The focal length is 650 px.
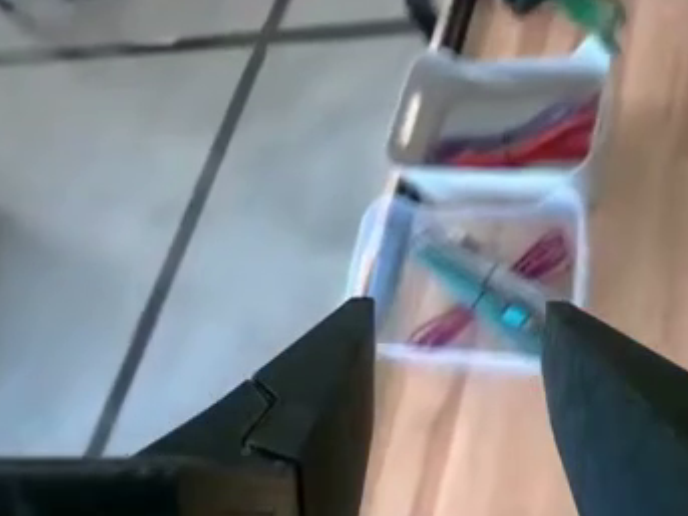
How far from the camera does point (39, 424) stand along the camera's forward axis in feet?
6.938

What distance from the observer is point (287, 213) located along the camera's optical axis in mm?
1946

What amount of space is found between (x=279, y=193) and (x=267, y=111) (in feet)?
1.184

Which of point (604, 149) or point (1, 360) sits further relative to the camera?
point (1, 360)

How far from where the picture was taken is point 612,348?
0.083m

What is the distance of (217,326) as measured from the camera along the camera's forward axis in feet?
6.246

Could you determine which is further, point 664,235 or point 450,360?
point 450,360

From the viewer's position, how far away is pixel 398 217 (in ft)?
1.979

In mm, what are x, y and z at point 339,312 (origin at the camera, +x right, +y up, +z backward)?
(0, -8, -101)

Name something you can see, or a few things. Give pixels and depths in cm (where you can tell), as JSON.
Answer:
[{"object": "white bin", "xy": [512, 119], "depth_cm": 63.0}, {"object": "clear bin", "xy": [472, 288]}]

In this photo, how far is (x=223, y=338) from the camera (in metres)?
1.872

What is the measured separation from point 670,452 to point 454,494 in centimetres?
49.9

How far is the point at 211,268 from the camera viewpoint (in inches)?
79.28

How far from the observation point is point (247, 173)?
6.928ft

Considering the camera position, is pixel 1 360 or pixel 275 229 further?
pixel 1 360

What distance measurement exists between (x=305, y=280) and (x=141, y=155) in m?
1.009

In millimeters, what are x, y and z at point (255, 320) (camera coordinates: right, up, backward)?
(-239, -170, -1838)

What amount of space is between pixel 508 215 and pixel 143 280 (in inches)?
68.86
